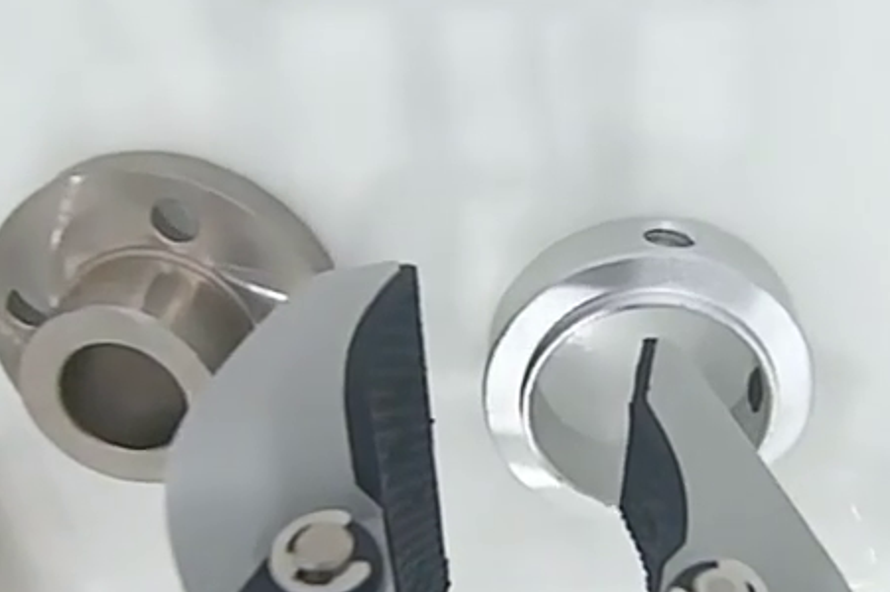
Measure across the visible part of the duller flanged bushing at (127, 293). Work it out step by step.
Real size ≈ 4.5 cm
Edge pixels: (31, 416), (226, 168)
Apparent size = sqrt((226 - 31)^2 + (416 - 168)^2) = 315 px
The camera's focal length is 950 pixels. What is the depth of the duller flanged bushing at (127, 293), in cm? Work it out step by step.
Depth = focal length * real size / apparent size = 950 * 4.5 / 315 = 13.6 cm
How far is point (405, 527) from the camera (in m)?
0.11
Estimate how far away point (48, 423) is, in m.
0.14
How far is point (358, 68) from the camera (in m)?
0.13
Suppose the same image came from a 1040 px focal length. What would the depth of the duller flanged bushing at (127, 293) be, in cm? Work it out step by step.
Depth = focal length * real size / apparent size = 1040 * 4.5 / 315 = 14.9 cm
